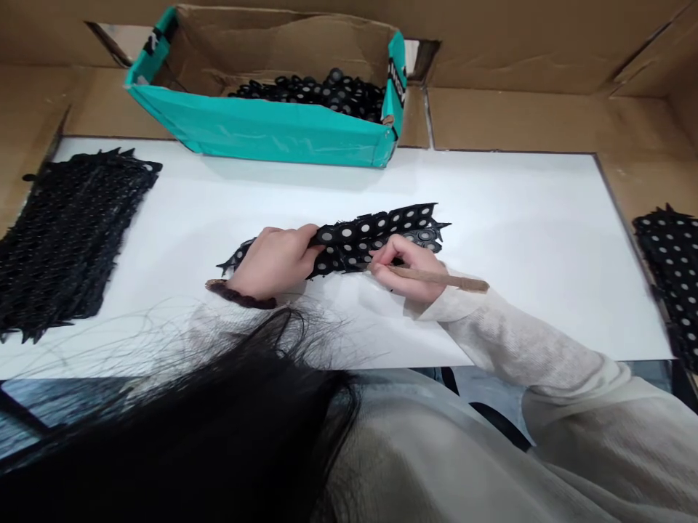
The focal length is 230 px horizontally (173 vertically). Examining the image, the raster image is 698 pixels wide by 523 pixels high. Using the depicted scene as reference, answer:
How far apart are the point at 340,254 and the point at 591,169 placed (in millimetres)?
452

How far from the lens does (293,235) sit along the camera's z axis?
0.752 feet

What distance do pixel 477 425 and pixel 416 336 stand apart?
139 mm

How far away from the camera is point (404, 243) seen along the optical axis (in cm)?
22.3

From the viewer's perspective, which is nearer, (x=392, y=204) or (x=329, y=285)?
(x=329, y=285)

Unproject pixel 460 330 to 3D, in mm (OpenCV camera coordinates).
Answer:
(123, 102, 240)

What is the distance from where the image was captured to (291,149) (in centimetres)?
32.1

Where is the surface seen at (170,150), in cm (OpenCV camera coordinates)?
(-26.4, -22.0, 37.6)

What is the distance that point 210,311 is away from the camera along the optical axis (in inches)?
8.25

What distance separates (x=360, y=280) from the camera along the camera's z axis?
0.291m

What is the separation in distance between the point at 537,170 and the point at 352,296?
395 millimetres

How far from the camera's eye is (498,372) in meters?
0.239

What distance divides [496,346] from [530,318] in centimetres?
5.5

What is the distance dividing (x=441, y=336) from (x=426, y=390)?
18.7 cm

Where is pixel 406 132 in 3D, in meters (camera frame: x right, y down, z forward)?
(0.094, -0.277, 0.372)

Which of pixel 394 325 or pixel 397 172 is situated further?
pixel 397 172

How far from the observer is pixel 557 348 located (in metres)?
0.202

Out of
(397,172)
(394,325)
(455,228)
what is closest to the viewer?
(394,325)

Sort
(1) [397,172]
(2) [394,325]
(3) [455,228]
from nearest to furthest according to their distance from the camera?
(2) [394,325] < (3) [455,228] < (1) [397,172]

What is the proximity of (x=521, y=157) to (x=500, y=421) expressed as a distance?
614mm

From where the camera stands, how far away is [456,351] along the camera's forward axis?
253 millimetres

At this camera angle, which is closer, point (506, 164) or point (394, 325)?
point (394, 325)

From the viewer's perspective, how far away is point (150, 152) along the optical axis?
1.228 feet
